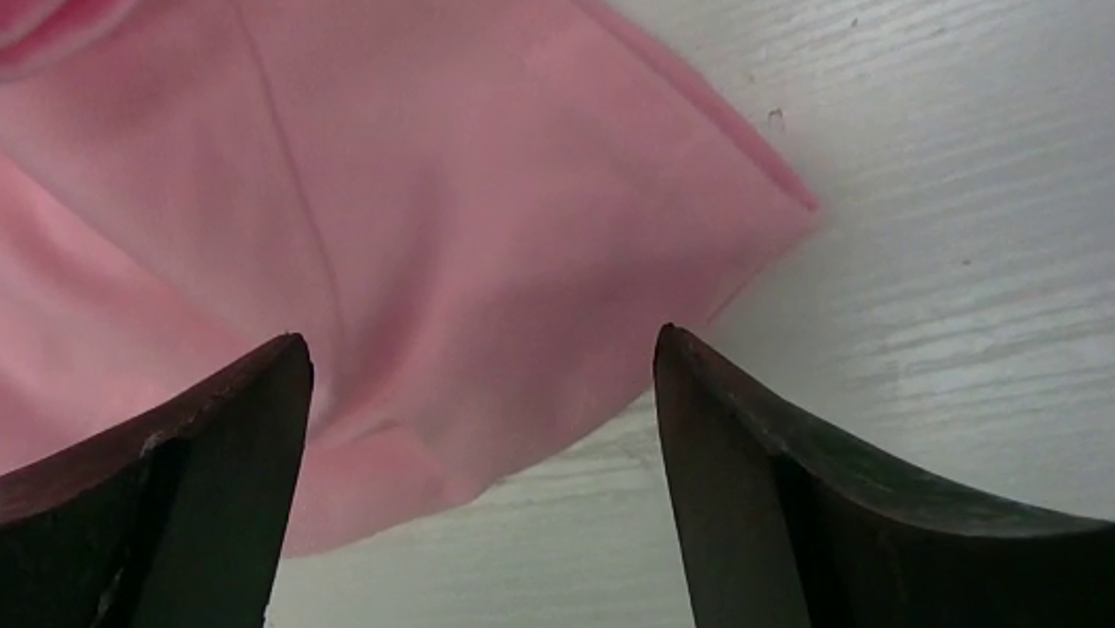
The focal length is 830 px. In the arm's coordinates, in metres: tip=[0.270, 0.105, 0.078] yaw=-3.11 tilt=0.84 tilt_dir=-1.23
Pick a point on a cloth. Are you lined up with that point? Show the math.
Cloth: at (206, 72)
Going straight down, the gripper lands at: (561, 307)
Offset right in the image ≈ -0.067 m
Offset up in the image ≈ 0.054 m
Image right, in the arm's axes = (cos(yaw), sin(yaw)) = (cos(-3.11), sin(-3.11)) = (-1.000, -0.032)
Image up, in the arm's axes = (-sin(yaw), cos(yaw)) = (0.032, -1.000)
Move = offset right * image right + offset up * image up = -0.067 * (-1.000, -0.032) + 0.054 * (0.032, -1.000) = (0.069, -0.052) m
Goal = tip + move = (0.270, 0.105) + (0.069, -0.052) = (0.339, 0.053) m
Distance to move = sqrt(0.069^2 + (-0.052)^2) = 0.086 m
Lined up (within 0.02 m)? 0.086 >= 0.02, so no
